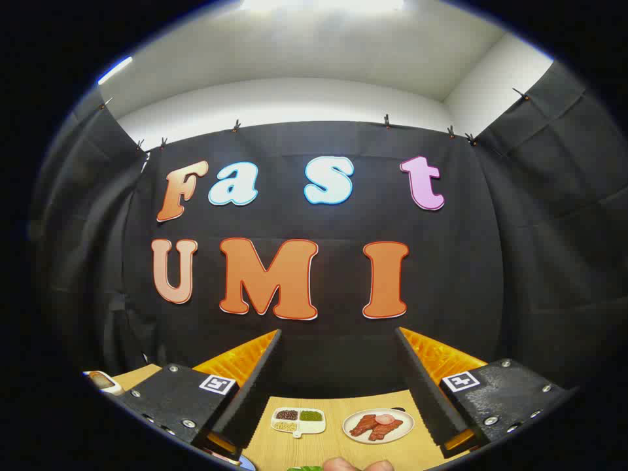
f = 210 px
Along the camera's viewing axis, pixel column 179, row 328 is 731 millimeters out.
The depth at pixel column 456, row 263 is 681 millimeters.
From where the picture was taken, pixel column 303, row 255 is about 734 millimeters away.
The distance between the lens and pixel column 335, row 299 is 683 millimeters.
The picture puts pixel column 184, row 302 at a depth of 751 millimeters.
In this image, the depth of pixel column 326, row 294 is roughly 691 millimeters.
